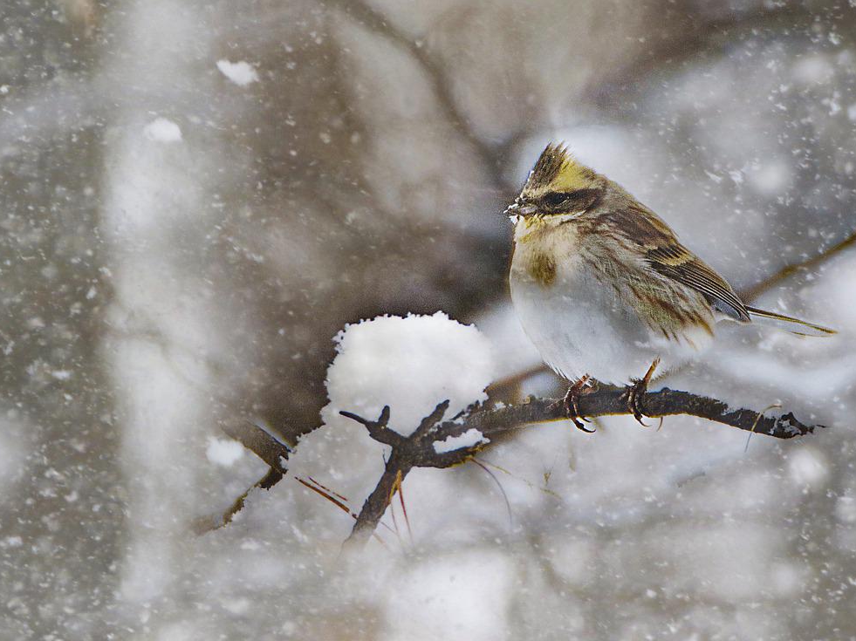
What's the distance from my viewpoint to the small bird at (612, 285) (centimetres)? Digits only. 34.3
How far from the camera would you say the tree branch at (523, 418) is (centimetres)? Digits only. 36.6
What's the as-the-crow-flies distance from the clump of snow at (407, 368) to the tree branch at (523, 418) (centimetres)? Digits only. 4.8
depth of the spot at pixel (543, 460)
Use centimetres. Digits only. 37.0
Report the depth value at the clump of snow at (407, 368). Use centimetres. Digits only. 36.5
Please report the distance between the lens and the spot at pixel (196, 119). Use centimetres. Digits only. 36.8
